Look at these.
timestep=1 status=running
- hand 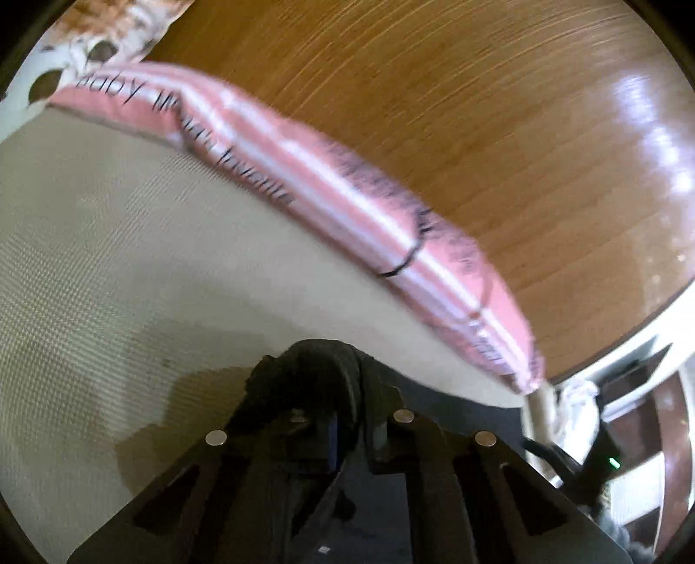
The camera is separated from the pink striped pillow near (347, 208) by 22.6cm.
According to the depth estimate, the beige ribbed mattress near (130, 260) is 12.1cm from the camera.
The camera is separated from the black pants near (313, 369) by 10.4cm.
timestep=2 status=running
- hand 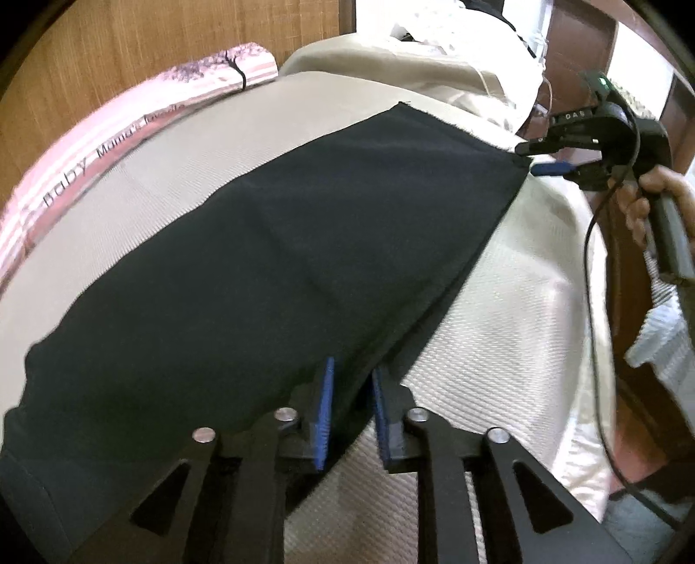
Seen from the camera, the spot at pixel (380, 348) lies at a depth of 13.2cm.
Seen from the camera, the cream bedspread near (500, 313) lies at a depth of 14.8cm.
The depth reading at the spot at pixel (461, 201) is 19.8cm.
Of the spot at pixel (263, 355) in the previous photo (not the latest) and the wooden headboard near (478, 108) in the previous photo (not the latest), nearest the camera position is the spot at pixel (263, 355) in the previous photo (not the latest).
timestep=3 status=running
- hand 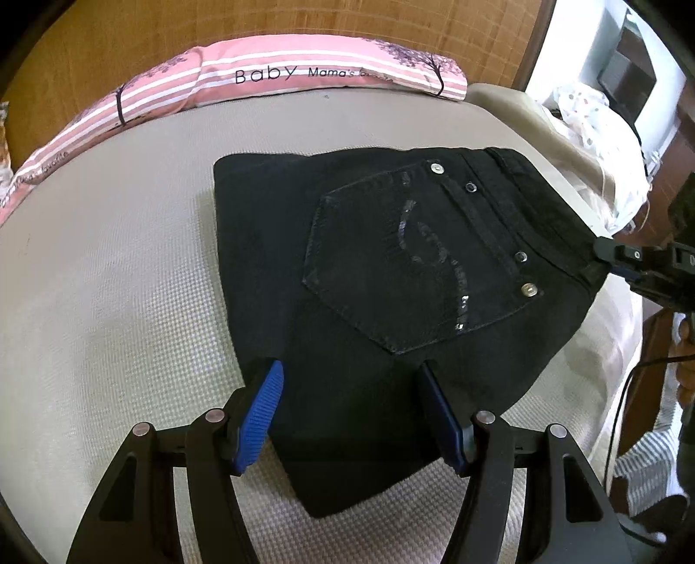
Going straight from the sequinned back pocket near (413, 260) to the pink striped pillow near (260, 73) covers 37.6cm.
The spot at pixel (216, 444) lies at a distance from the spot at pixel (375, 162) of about 19.2cm.
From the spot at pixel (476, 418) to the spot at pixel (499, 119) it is 76.9cm.
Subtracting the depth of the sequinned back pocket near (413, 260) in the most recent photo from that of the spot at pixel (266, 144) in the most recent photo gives 9.8cm.
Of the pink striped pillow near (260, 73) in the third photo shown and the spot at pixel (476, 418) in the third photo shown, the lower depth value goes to the spot at pixel (476, 418) in the third photo shown.
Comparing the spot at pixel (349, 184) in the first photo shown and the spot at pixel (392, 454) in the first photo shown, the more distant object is the spot at pixel (349, 184) in the first photo shown.
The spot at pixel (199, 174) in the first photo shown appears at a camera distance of 18.1cm.
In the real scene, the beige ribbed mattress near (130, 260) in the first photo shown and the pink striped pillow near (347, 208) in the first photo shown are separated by 17.7cm, point to point.
